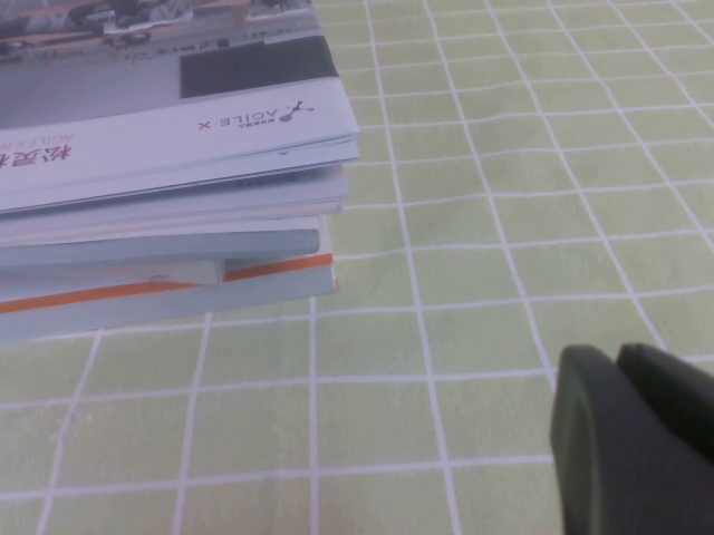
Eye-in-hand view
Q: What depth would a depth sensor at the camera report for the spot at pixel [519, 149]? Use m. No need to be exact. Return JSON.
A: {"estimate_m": 0.39}
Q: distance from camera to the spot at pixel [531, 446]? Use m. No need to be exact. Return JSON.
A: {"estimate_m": 0.25}
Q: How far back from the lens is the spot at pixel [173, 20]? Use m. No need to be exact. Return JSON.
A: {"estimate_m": 0.40}
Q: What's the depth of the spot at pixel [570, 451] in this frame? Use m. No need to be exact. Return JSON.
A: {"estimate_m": 0.11}
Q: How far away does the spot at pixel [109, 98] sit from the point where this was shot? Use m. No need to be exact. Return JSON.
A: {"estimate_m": 0.33}
